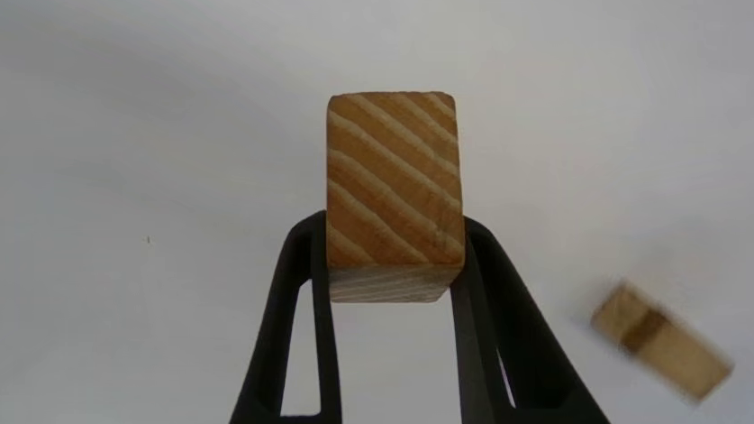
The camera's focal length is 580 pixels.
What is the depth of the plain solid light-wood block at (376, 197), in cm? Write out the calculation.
Real size ≈ 2.5 cm
Endpoints: (327, 197), (461, 197)
Size in the image = 461 − 327 = 134 px
Depth = focal length × real size ÷ size in the image = 580 × 2.5 ÷ 134 = 10.8 cm
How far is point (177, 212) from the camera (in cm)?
29.0
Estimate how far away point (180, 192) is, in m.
0.286
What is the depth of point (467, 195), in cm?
30.6
